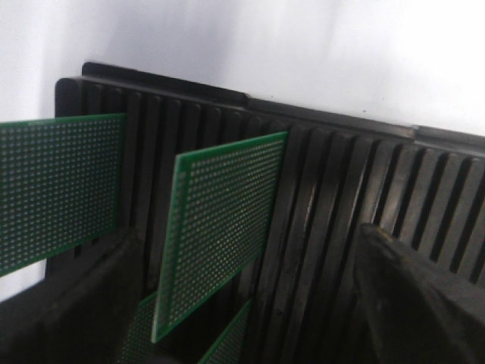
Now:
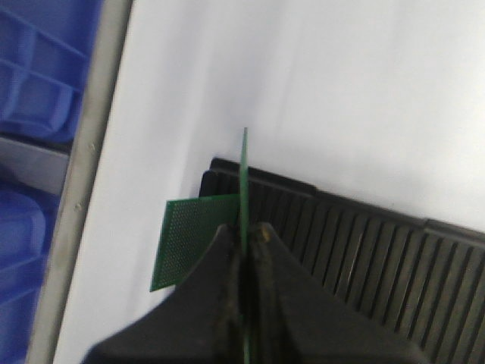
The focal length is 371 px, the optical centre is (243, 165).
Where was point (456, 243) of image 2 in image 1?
[469, 160]
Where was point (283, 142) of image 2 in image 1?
[193, 25]
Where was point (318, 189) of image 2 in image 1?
[252, 97]
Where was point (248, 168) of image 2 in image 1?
[143, 73]
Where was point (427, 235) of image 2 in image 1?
[423, 151]
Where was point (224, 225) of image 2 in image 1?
on the gripper
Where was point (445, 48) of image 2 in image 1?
out of view
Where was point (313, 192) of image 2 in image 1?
[244, 102]
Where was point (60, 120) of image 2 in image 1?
out of view
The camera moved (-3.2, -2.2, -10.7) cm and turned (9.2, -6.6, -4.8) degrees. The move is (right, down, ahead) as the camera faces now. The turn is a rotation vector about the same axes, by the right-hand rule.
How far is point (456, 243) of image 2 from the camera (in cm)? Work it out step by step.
In image 1: (469, 160)
Lens distortion: small
With the camera's turn undone = (469, 160) rotated by (-9.2, 6.6, 4.8) degrees = (534, 245)
Disparity in x = 534 - 456 = 78 px
Pixels from centre = 534 - 243 = 291 px
Depth = (focal length * move right - pixels from centre * move ahead) / disparity = (371 * (-3.2) - 291 * (-10.7)) / 78 = (-1187.2 - (-3113.7)) / 78 = 1926.5 / 78 = 24.7 cm
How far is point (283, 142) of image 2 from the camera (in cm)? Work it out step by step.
In image 1: (193, 25)
Lens distortion: small
With the camera's turn undone = (193, 25) rotated by (-9.2, 6.6, 4.8) degrees = (246, 89)
Disparity in y = 89 - 142 = -53 px
Pixels from centre = 89 - 165 = -76 px
Depth = (focal length * move down - pixels from centre * move ahead) / disparity = (371 * (-2.2) - (-76) * (-10.7)) / (-53) = (-816.2 - 813.2) / (-53) = -1629.4 / (-53) = 30.7 cm
